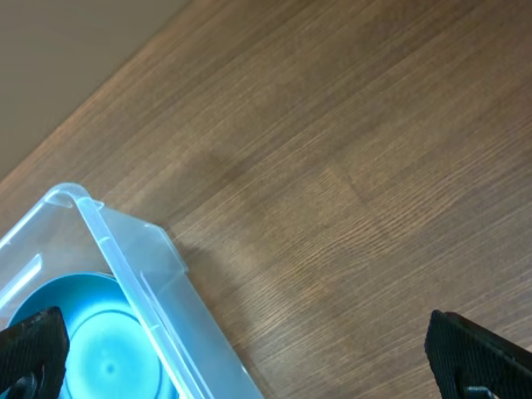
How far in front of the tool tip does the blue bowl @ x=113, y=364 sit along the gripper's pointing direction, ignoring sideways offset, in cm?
Estimated 19.8 centimetres.
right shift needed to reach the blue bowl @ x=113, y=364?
no
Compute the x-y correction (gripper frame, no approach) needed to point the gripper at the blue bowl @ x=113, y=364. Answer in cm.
You'd move 14.5 centimetres to the left and 24.8 centimetres down.
